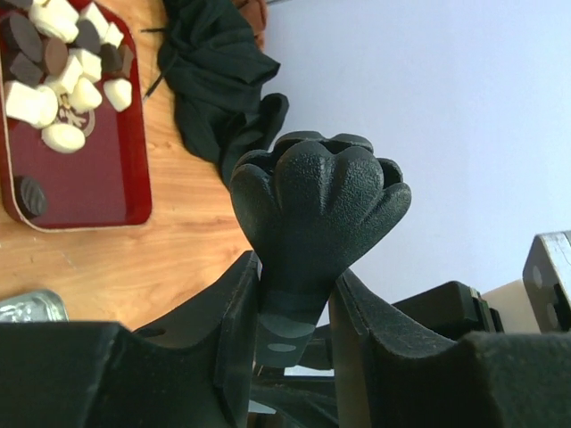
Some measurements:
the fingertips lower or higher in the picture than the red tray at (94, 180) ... lower
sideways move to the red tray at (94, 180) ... left 0.210 m
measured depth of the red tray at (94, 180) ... 0.392 m
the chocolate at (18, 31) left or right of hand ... left
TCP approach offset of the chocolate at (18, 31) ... 0.230 m
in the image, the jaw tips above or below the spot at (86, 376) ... above
